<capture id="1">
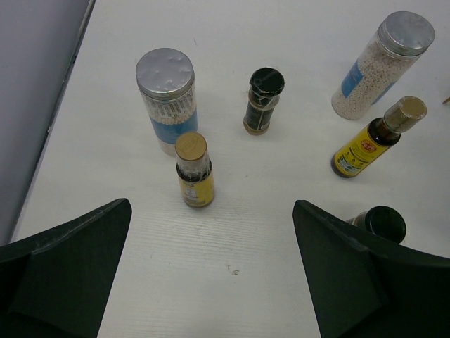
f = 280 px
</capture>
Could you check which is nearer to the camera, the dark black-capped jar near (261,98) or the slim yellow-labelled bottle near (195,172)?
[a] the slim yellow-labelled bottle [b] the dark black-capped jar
a
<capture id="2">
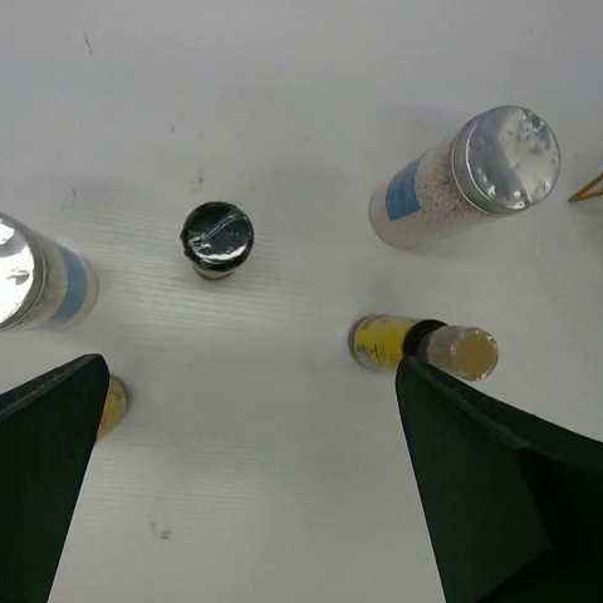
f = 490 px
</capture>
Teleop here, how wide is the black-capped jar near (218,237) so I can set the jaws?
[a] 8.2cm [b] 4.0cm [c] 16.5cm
b
